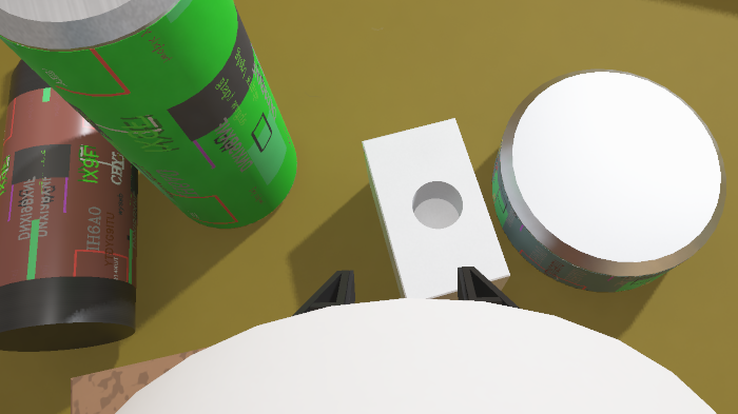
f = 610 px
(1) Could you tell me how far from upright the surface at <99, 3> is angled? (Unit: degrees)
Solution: 90 degrees
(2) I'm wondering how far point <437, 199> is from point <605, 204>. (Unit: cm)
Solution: 6 cm
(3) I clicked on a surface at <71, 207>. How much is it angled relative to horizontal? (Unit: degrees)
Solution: 29 degrees
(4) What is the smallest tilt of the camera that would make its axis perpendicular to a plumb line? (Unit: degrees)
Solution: 70 degrees
